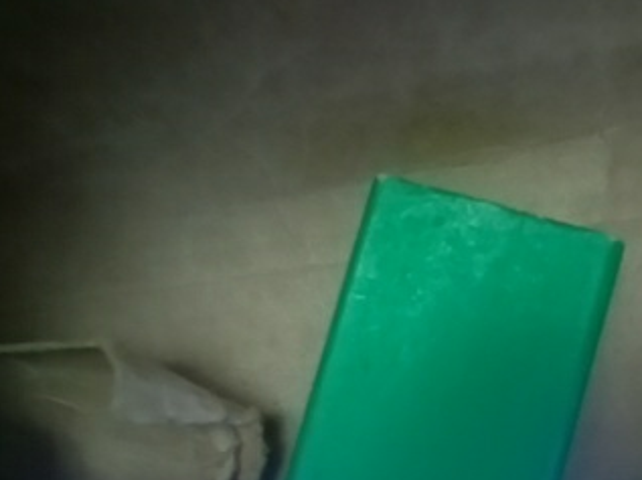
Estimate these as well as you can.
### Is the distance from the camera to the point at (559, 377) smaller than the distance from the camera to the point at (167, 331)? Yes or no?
yes

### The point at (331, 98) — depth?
about 80 mm

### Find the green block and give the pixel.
(434, 468)

